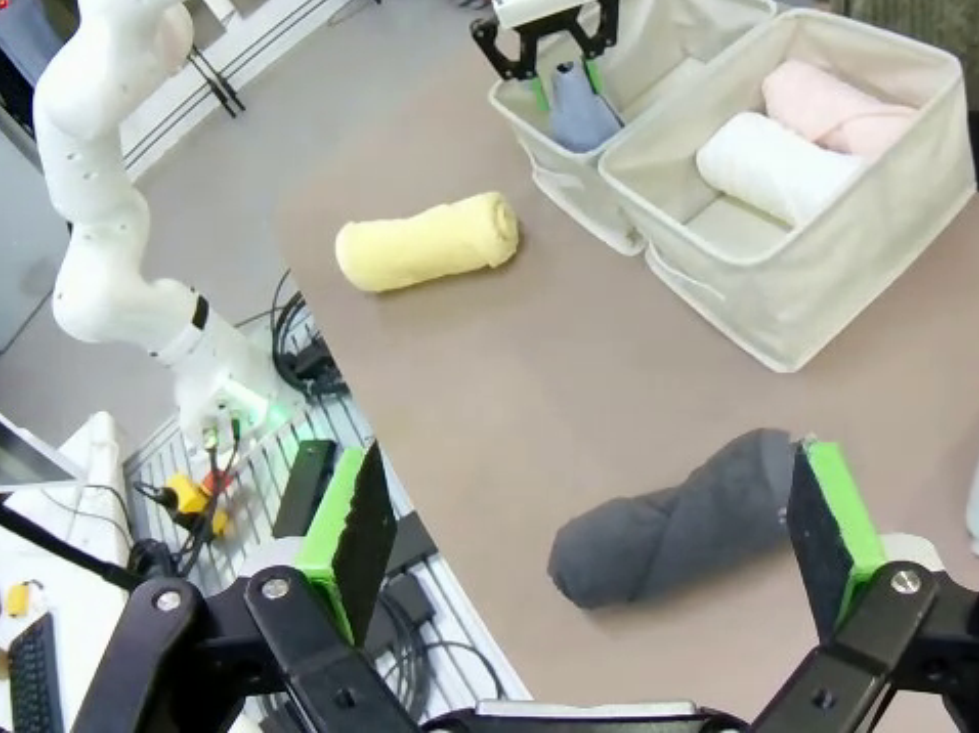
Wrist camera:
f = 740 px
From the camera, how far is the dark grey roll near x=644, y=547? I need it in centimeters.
49.0 centimeters, roughly.
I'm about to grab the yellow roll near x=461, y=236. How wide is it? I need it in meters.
Probably around 0.075 meters.
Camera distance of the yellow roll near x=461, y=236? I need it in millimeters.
Maybe 807 millimeters.
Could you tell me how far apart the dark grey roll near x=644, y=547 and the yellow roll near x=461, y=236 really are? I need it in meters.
0.426 meters or so.
